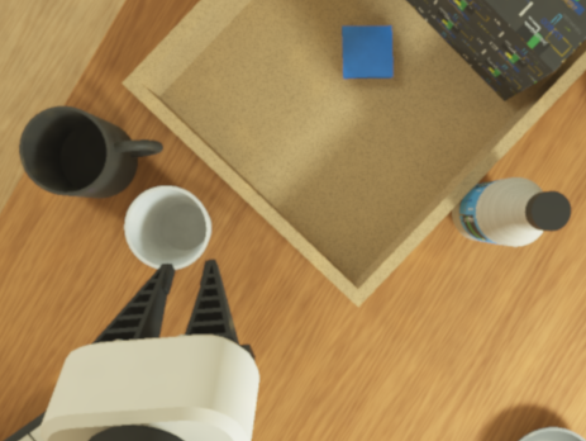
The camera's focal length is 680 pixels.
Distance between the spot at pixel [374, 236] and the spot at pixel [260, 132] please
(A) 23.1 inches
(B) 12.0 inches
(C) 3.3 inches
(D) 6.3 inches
D
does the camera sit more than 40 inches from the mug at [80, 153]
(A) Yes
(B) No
B
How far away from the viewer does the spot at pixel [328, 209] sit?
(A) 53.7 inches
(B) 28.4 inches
B
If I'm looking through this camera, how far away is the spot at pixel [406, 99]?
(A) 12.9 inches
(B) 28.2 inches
B
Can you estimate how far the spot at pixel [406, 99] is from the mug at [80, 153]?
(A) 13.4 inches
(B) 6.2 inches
A
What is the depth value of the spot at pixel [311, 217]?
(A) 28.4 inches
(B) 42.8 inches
A
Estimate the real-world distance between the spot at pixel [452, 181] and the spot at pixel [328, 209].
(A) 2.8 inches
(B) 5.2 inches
B
